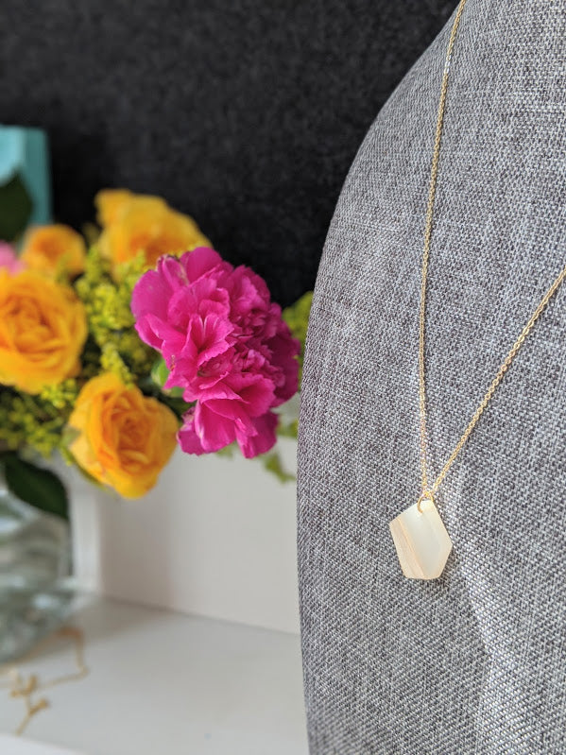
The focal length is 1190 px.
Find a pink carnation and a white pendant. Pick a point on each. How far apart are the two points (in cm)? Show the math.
Pink carnation: at (218, 349), depth ≈ 38.5 cm
White pendant: at (420, 540), depth ≈ 35.3 cm
Difference in the image plane ≈ 8.4 cm
Depth difference = 38.5 − 35.3 = 3.2 cm
Distance = √(difference in the image plane² + depth difference²) = √(8.4² + 3.2²) = 9.0 cm
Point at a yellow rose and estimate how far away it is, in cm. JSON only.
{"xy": [122, 435], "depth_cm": 43.2}
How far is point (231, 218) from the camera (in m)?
0.51
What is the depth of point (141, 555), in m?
0.55
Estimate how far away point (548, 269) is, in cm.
34.1
